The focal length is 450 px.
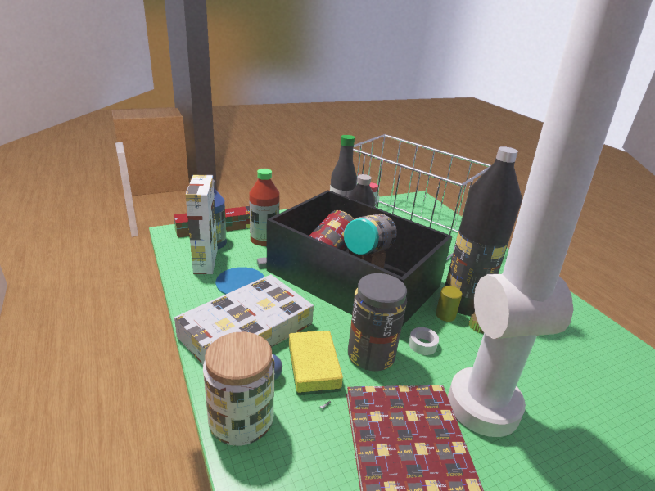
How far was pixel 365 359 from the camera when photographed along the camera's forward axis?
695 mm

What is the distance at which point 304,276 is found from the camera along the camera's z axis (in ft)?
2.83

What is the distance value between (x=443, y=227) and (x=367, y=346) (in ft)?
1.84

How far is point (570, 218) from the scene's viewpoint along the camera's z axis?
18.92 inches

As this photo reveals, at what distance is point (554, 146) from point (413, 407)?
39.2 centimetres

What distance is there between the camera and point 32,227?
2505mm

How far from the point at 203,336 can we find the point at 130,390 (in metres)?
1.11

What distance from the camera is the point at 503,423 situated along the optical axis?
1.985 ft

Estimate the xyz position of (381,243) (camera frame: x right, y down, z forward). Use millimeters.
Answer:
(99, -4, 833)

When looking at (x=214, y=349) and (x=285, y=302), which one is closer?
(x=214, y=349)

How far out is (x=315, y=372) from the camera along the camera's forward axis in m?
0.66

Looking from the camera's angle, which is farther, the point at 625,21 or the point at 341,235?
the point at 341,235

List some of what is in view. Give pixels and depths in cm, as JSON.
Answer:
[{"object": "jar", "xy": [370, 234], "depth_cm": 81.8}, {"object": "bottle", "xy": [485, 227], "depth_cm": 75.8}, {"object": "coaster", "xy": [237, 278], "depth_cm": 89.1}]

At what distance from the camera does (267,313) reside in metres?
0.74

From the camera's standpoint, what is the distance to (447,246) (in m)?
0.86

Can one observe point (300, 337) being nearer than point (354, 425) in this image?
No

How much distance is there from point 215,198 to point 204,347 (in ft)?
1.22

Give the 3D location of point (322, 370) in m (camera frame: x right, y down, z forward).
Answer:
(-0.008, 0.185, 0.665)
